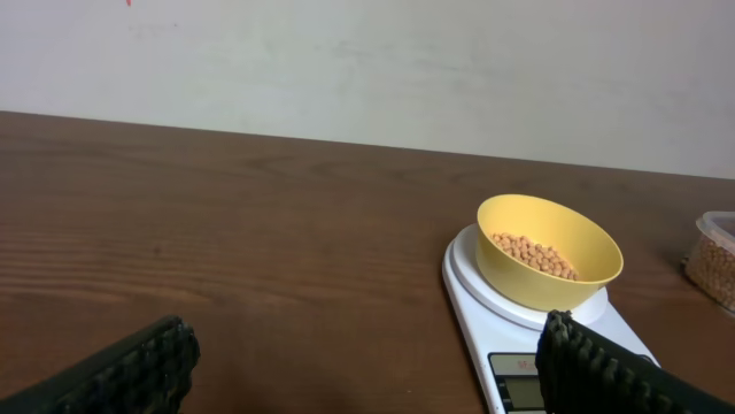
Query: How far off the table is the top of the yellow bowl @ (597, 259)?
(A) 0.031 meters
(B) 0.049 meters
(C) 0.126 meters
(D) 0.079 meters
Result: (D) 0.079 meters
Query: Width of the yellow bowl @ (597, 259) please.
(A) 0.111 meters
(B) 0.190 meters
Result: (A) 0.111 meters
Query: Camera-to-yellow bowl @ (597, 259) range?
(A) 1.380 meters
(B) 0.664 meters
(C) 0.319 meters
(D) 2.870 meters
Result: (C) 0.319 meters
